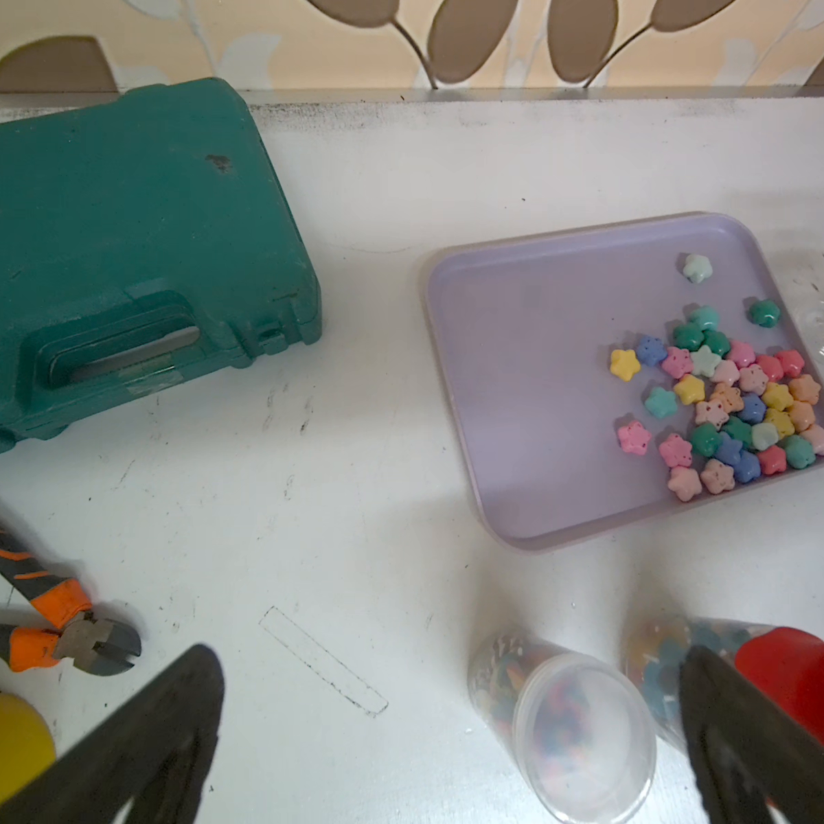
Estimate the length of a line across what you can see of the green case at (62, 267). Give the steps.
True size ≈ 18.2 cm
Edges: (29, 119), (95, 412)
Size in the image = √((95 − 29)² + (412 − 119)²) = 300 px
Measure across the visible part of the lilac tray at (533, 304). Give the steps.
True size ≈ 22.3 cm
Edges: (589, 229), (663, 512)
Size in the image = √((663 − 589)² + (512 − 229)²) = 293 px
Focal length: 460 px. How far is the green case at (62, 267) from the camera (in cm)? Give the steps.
Depth = focal length × true size / size in the image = 460 × 18.2 / 300 = 27.9 cm
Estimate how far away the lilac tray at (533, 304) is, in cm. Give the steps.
Depth = focal length × true size / size in the image = 460 × 22.3 / 293 = 35.0 cm
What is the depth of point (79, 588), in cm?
26.3
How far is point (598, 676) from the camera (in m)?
0.19
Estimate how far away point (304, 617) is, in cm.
28.1
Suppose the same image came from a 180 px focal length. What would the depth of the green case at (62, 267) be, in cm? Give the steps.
Depth = focal length × true size / size in the image = 180 × 18.2 / 300 = 10.9 cm
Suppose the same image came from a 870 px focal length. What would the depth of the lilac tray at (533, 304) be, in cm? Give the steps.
Depth = focal length × true size / size in the image = 870 × 22.3 / 293 = 66.2 cm
